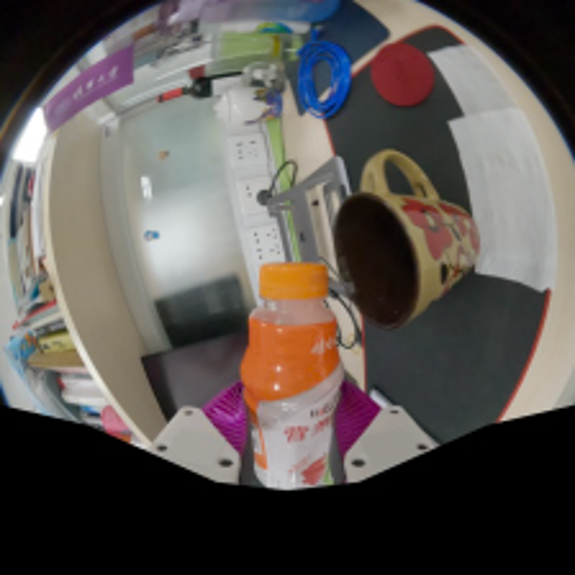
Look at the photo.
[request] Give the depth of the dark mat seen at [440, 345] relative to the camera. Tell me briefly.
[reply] Maybe 7.9 inches.
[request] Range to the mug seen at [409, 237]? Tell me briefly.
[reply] 3.7 inches, roughly.
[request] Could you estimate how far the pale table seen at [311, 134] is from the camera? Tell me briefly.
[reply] Around 12.9 inches.
